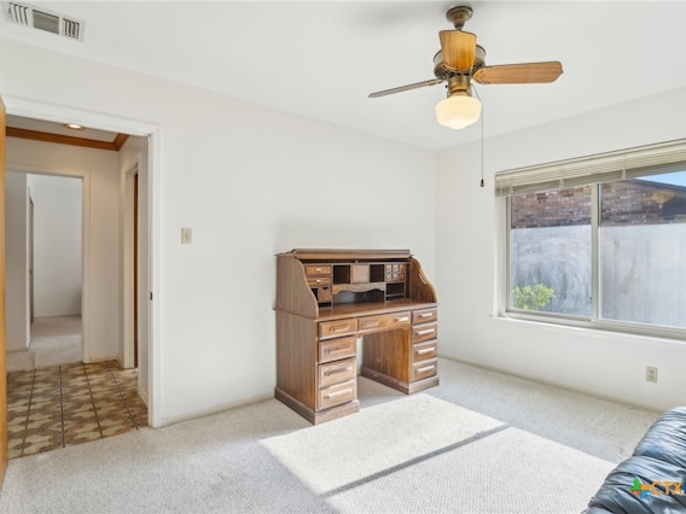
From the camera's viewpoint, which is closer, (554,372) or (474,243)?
(554,372)

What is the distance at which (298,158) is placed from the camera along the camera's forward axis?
10.7 ft

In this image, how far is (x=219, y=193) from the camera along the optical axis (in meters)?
2.84

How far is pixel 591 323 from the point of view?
3.27 metres

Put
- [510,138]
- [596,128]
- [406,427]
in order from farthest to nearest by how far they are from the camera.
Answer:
[510,138]
[596,128]
[406,427]

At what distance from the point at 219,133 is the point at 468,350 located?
318 centimetres

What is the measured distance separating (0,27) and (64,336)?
459 cm

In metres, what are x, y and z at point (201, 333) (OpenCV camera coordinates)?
(-1.02, 0.55, 2.77)

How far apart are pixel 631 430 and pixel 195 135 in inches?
141

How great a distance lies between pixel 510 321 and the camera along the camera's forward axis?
3.69m

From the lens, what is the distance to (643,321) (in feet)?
9.88

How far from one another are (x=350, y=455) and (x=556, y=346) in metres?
2.17

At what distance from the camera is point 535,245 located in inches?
145

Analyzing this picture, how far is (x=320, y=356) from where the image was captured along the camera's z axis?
2.70 m

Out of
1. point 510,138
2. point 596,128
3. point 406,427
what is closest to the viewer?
point 406,427

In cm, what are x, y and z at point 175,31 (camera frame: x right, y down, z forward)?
(-89, -120, 206)

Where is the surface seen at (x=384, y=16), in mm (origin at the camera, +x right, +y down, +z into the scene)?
(205, -1183, 1885)

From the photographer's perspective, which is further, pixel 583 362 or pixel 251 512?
pixel 583 362

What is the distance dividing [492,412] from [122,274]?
3692mm

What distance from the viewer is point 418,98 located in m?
2.89

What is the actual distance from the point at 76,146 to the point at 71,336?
2.85 meters

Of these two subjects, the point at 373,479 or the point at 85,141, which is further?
the point at 85,141

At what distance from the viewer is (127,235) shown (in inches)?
152
